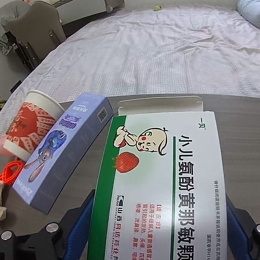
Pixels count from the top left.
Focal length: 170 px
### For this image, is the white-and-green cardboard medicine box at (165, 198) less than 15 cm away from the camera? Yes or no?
yes

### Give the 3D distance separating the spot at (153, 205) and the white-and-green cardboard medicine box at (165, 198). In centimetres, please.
0.8 cm

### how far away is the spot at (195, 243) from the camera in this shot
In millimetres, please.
70 mm

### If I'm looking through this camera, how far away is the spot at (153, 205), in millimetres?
89 mm

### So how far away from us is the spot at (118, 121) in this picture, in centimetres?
13.5 cm

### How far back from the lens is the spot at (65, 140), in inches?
7.0 in

